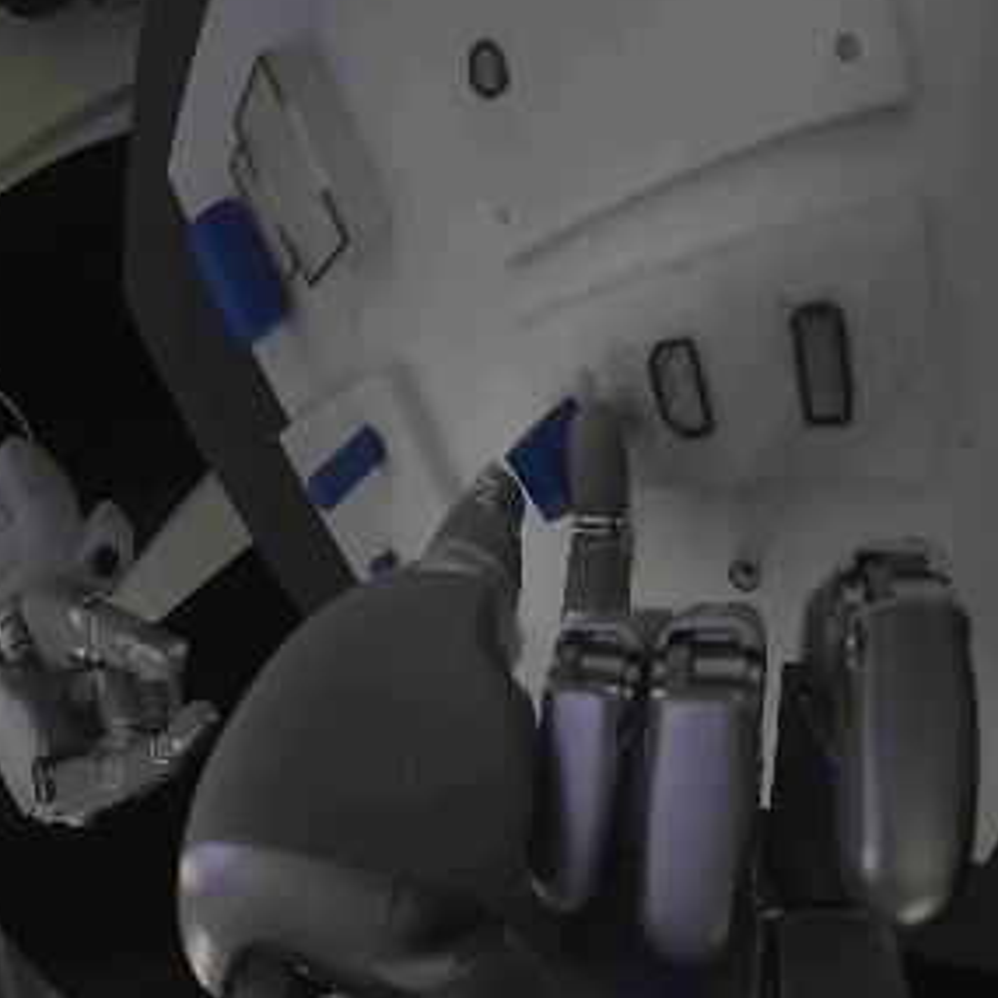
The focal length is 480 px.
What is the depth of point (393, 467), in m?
0.23
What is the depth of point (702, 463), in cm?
13.0
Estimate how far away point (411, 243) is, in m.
0.16
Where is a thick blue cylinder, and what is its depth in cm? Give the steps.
Pixel: (362, 453)
Endpoints: (313, 502), (377, 438)
Size in pixels = √((377 - 313)² + (502 - 438)²) = 91 px
True size ≈ 3.8 cm
Depth = focal length × true size / size in pixels = 480 × 3.8 / 91 = 20.0 cm
